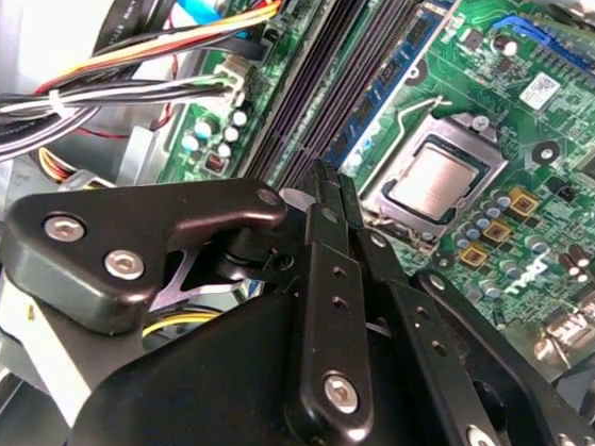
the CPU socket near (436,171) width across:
5.9 cm
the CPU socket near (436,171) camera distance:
19.7 cm
